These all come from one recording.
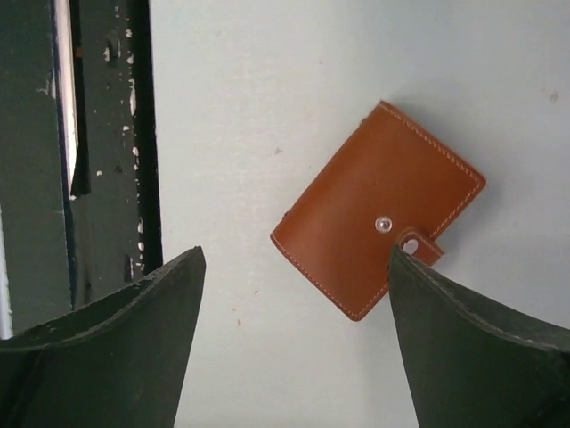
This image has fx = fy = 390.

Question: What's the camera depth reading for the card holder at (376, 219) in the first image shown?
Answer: Looks like 20.8 centimetres.

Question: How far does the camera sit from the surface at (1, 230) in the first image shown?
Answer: Estimated at 30.1 centimetres.

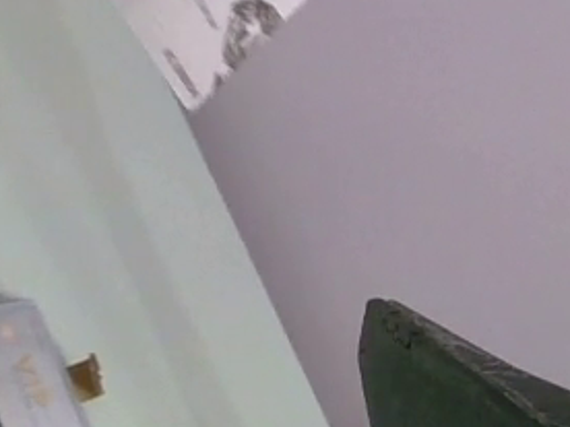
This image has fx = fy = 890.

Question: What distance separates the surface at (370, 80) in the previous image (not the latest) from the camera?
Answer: Approximately 23.2 centimetres.

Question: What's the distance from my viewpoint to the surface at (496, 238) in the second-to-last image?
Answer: That's 22.1 centimetres.

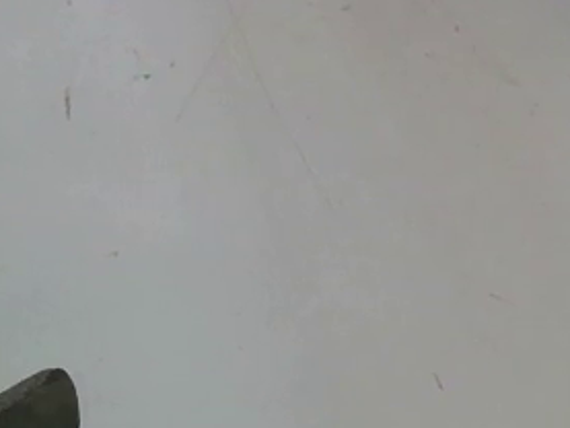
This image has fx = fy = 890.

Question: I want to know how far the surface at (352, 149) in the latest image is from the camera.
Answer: Looks like 51.7 centimetres.

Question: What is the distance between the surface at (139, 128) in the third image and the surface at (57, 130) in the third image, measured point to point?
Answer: Approximately 4.3 centimetres.

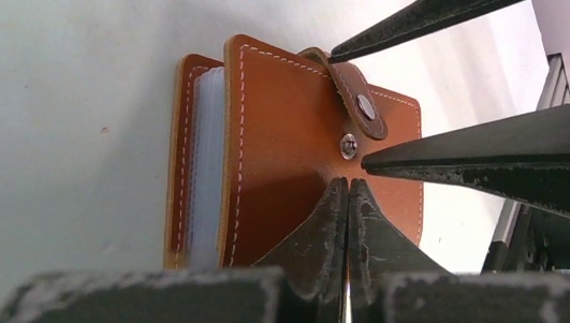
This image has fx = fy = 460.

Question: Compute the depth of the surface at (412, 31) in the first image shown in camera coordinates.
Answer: Estimated at 22.5 centimetres.

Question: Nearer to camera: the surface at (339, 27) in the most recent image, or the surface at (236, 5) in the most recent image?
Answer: Closer: the surface at (236, 5) in the most recent image

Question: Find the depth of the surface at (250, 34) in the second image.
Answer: 27.0 centimetres or so.

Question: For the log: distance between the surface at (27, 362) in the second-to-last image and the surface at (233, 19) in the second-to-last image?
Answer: I'd say 25.6 centimetres.

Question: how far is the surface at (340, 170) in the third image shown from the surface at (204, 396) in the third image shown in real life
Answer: About 16.0 centimetres, straight-line.

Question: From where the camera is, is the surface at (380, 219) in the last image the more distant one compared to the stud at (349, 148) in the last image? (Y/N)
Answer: N

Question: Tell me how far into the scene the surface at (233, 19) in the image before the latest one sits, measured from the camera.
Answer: The camera is 55.8 centimetres from the surface at (233, 19) in the image before the latest one.

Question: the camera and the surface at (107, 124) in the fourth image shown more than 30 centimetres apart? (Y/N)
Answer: N

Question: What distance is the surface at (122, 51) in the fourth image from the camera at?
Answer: Maybe 13.2 centimetres.

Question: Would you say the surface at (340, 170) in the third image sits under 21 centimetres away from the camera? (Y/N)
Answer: N

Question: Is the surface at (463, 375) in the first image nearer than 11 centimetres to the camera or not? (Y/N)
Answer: Y

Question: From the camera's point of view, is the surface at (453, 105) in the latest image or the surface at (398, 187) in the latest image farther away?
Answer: The surface at (453, 105) in the latest image is farther.

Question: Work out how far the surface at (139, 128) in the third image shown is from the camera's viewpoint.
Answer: Depth: 49.4 centimetres.

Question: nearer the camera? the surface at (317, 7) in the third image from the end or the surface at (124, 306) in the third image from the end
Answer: The surface at (124, 306) in the third image from the end, it seems.

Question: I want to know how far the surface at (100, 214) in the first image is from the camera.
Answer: The camera is 28.2 centimetres from the surface at (100, 214) in the first image.

